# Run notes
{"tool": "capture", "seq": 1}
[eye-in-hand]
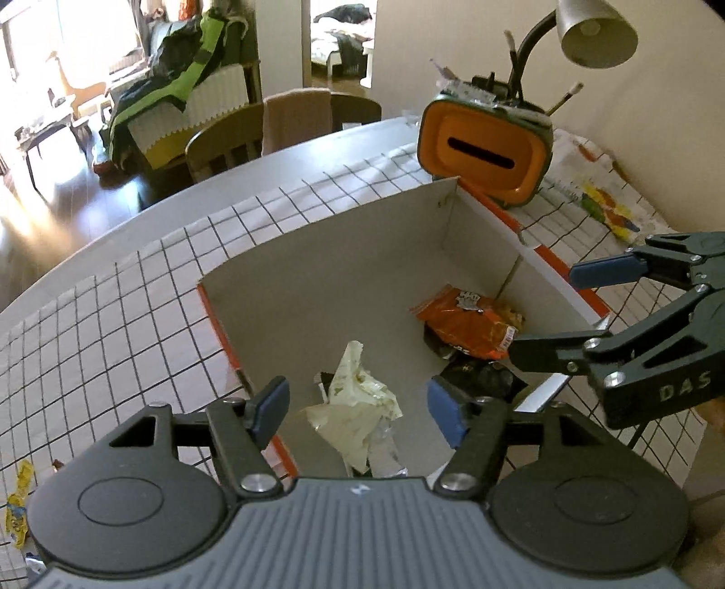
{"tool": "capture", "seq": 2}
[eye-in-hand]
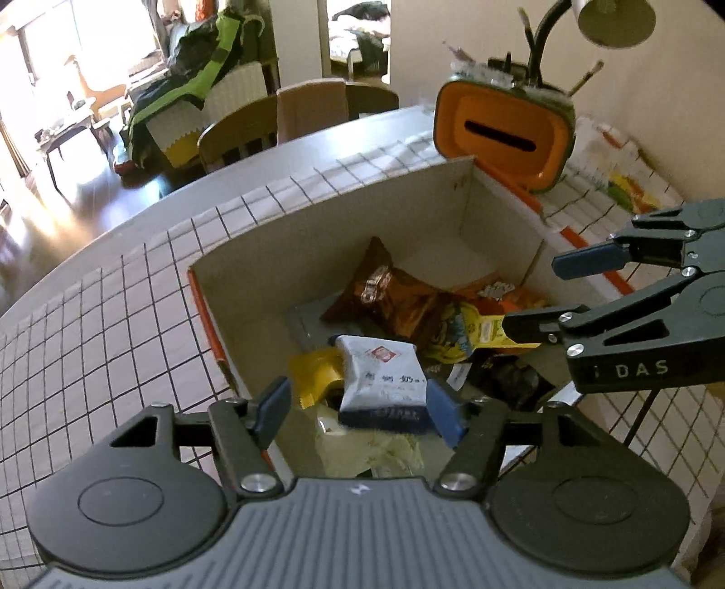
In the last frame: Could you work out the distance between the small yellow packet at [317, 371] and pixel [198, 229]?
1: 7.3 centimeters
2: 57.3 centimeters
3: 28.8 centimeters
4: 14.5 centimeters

3

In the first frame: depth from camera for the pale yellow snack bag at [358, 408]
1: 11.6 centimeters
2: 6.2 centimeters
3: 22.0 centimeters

3

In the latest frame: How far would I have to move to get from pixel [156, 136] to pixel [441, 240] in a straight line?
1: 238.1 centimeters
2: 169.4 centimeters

2

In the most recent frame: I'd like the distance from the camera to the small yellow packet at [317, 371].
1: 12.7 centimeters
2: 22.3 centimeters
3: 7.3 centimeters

2

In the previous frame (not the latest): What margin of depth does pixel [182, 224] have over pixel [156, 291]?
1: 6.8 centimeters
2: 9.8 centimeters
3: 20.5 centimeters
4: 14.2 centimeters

1

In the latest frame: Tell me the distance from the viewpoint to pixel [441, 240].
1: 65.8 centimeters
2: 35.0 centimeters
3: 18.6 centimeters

2

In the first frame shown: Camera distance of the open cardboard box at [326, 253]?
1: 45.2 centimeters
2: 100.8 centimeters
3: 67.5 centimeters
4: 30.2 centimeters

4

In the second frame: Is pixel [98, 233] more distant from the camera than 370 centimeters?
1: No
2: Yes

1

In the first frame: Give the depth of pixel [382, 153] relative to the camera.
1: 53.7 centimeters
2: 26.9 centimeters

1

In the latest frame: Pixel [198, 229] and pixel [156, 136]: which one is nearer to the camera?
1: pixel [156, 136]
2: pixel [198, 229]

2

